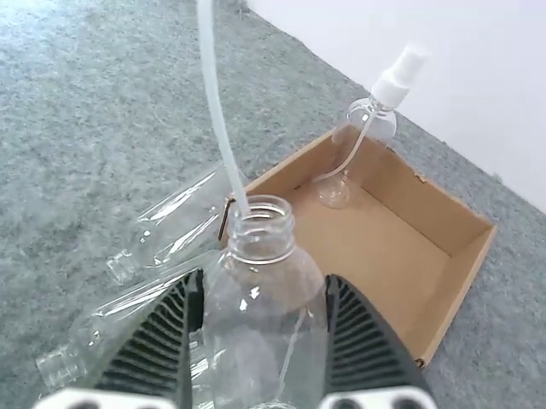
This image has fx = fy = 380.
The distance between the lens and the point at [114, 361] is 8.5 centimeters.
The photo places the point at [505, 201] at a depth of 44.8 centimeters.
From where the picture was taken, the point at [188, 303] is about 11.4 centimeters away.
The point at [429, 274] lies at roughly 34.0 centimeters from the camera.
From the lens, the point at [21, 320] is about 23.0 centimeters away.
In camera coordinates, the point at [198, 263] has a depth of 28.5 centimeters.
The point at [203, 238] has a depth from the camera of 29.9 centimeters.
